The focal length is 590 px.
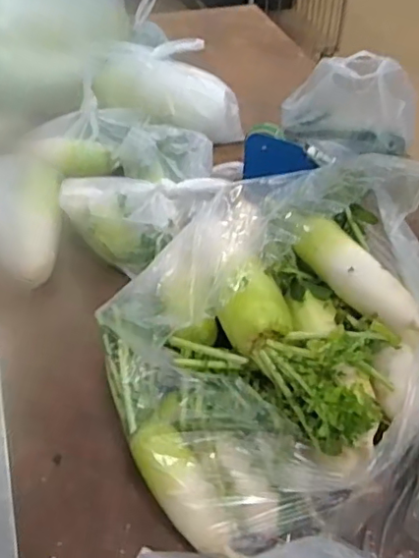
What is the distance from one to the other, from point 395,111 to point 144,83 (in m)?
0.560

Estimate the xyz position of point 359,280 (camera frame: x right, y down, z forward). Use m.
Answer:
(0.197, 0.002, 0.769)

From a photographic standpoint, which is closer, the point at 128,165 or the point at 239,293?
the point at 239,293

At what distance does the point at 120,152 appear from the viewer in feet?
4.043

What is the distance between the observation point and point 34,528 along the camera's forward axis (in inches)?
27.96

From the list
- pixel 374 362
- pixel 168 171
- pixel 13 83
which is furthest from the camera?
pixel 13 83

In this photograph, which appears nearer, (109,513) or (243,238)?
(109,513)

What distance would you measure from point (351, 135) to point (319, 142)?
0.239ft

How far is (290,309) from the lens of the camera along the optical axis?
797 millimetres

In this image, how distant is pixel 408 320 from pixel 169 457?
1.147ft

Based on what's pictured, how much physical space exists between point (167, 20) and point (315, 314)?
4.685 ft

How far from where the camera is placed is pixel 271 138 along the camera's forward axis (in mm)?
1167

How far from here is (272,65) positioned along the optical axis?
1.961 meters

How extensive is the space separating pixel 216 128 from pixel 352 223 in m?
0.588

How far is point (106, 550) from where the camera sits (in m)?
0.698

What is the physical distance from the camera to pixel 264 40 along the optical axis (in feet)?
6.713

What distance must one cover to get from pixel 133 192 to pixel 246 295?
37.8 cm

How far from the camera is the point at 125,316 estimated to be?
77.3 cm

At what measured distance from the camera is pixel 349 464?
675 mm

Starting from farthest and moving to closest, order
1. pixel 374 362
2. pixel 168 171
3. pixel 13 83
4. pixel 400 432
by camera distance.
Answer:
pixel 13 83 → pixel 168 171 → pixel 374 362 → pixel 400 432

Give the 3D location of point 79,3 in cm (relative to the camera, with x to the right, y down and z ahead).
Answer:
(-30.2, -64.2, 142.6)

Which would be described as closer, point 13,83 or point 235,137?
point 13,83

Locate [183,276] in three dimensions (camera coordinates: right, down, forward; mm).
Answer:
(-32, -3, 744)
